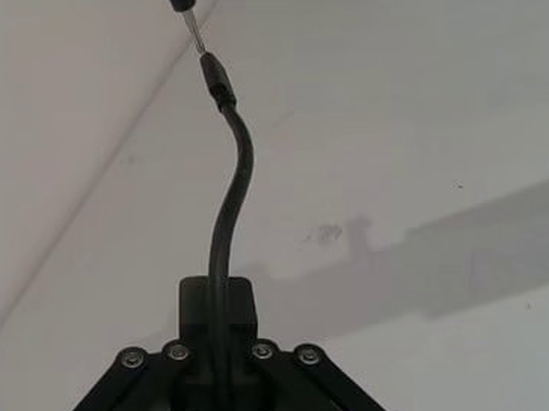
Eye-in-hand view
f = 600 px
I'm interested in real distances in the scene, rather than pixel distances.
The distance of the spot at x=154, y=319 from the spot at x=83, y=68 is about thirty-five centimetres.
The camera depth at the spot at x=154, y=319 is forty-two centimetres.
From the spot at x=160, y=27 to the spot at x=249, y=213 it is forty-one centimetres.
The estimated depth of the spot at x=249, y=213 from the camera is forty-six centimetres.
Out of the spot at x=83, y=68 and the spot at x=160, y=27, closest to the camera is the spot at x=83, y=68.
